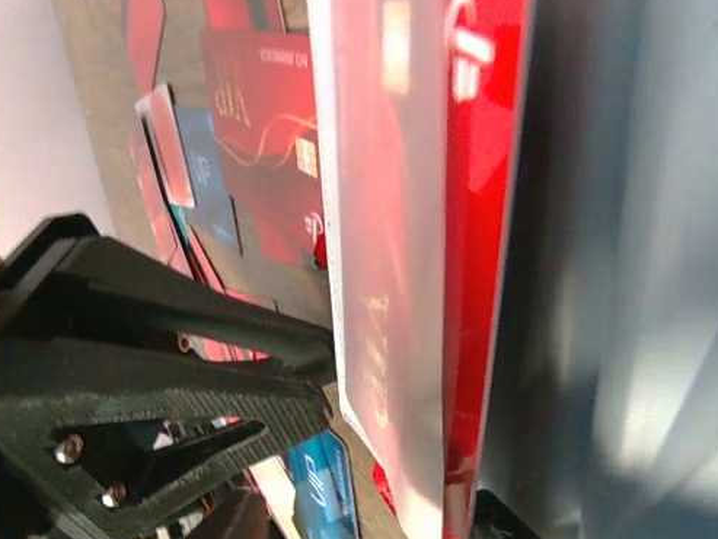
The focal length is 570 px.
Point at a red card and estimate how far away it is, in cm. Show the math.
Position in the image: (258, 73)
Opposite edges: (254, 32), (278, 259)
Size in pixels = sqrt((278 - 254)^2 + (259 - 32)^2) = 228 px
Real size: about 6.6 cm
Distance from the camera = focal length * real size / size in pixels = 570 * 6.6 / 228 = 16.5 cm
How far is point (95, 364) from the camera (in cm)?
13.1
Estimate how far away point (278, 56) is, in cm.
13.7
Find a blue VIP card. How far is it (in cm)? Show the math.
Position in the image: (213, 214)
Opposite edges: (188, 107), (213, 234)
Size in pixels = sqrt((213 - 188)^2 + (234 - 107)^2) = 129 px
Real size: about 5.2 cm
Distance from the camera = focal length * real size / size in pixels = 570 * 5.2 / 129 = 23.0 cm
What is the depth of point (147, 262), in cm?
15.9
